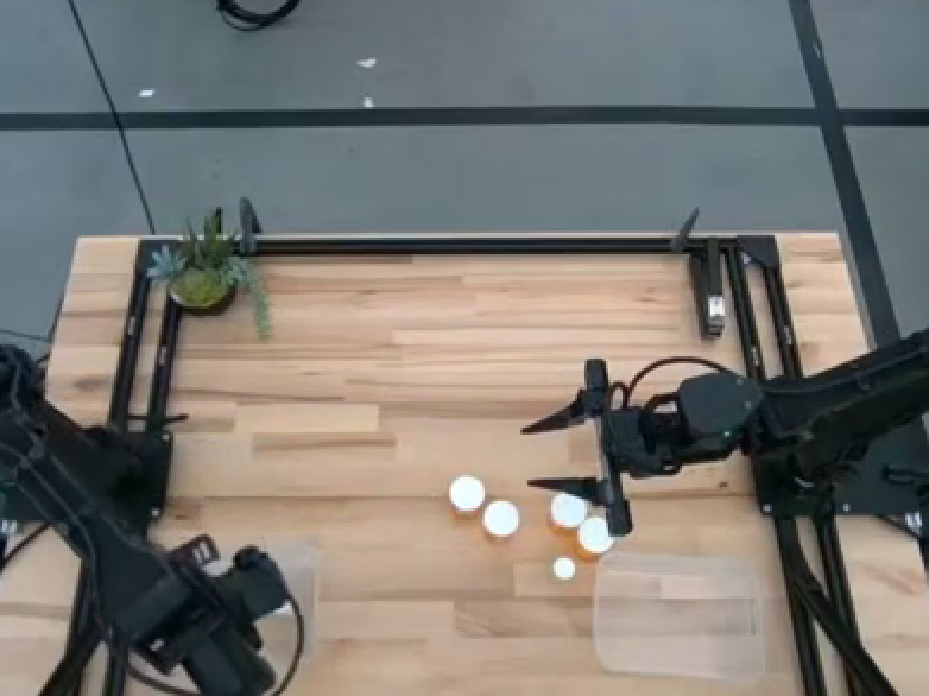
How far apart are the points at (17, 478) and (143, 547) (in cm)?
11.5
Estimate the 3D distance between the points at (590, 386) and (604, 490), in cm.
10.8
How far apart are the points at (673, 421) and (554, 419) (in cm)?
12.0
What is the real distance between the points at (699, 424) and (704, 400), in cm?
2.2
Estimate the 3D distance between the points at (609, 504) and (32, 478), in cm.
51.8
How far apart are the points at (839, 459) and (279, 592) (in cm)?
65.1
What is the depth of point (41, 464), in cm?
62.2
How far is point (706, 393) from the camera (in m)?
0.70
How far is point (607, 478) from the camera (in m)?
0.78
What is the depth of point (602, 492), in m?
0.77
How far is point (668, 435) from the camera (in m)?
0.76
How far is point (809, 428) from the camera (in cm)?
74.2
